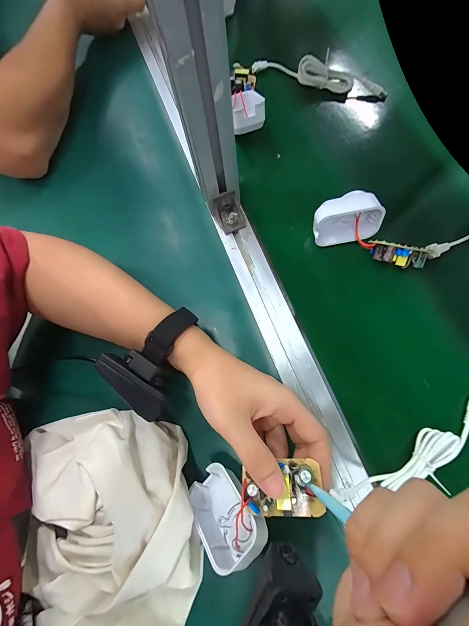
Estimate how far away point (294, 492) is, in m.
0.182
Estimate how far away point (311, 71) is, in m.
0.355
